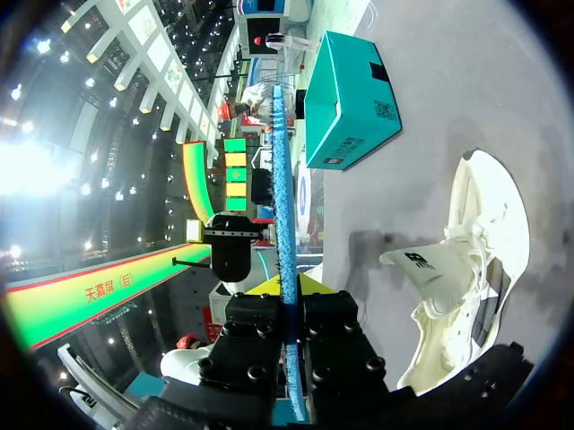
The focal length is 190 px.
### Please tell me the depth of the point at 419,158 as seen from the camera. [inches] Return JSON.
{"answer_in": 11.0}

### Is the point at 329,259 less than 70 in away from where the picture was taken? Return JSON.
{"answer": true}

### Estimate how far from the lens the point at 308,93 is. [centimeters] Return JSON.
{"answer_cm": 61.8}

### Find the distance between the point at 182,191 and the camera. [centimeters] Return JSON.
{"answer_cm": 688.8}

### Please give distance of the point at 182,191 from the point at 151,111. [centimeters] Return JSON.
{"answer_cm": 352.2}

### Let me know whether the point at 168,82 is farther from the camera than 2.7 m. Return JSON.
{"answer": true}

